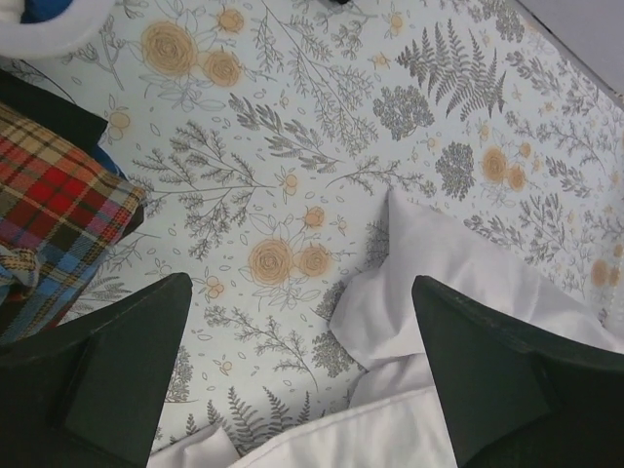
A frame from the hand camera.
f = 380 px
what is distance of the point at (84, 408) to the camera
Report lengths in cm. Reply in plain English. It's roughly 8.0 cm from the lens.
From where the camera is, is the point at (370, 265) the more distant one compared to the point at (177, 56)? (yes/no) yes
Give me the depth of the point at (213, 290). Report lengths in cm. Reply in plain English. Its depth is about 30.6 cm.
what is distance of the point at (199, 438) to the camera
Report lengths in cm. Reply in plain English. 30.7 cm from the camera.
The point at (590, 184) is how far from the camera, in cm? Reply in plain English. 51.6 cm or so.
